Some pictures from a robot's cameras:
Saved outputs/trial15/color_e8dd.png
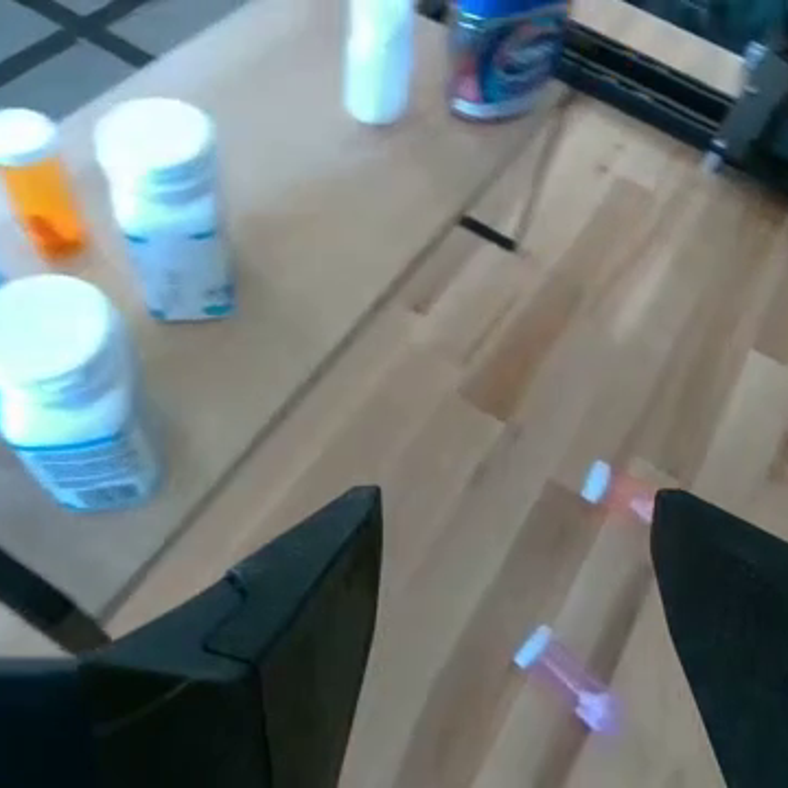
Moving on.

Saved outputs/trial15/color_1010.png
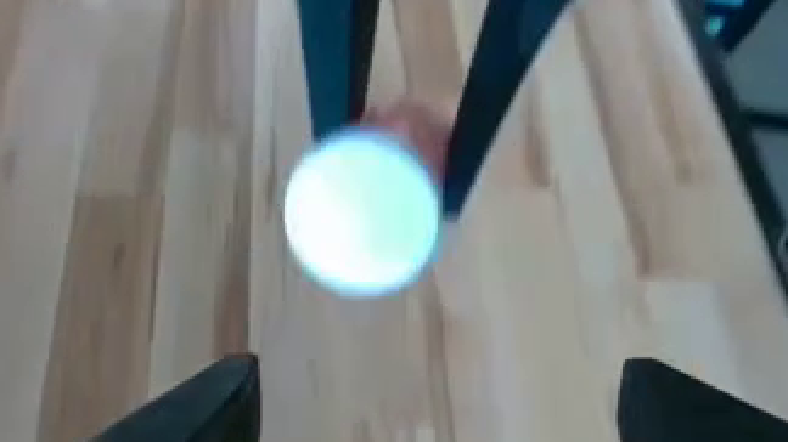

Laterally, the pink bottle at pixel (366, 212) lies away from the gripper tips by 1.3 centimetres left.
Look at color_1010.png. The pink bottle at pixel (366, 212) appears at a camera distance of 13.3 centimetres.
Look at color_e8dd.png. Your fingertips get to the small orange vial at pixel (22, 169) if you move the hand 18.7 centimetres left, 4.6 centimetres up and 19.6 centimetres forward.
